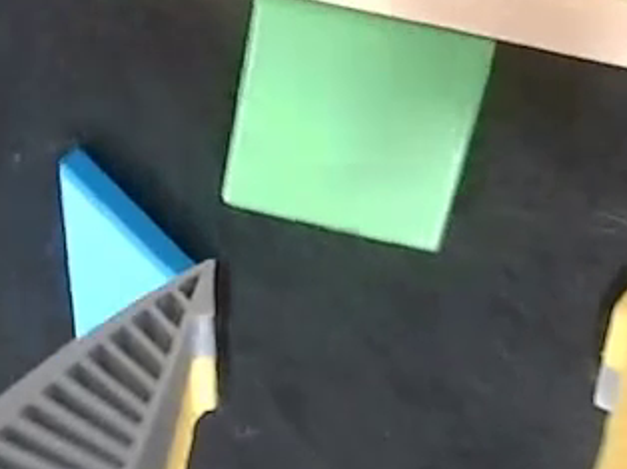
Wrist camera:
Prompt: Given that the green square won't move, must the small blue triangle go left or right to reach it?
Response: Right

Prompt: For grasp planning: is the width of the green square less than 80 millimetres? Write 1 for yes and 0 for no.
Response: 1

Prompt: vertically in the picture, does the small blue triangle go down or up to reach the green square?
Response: Up

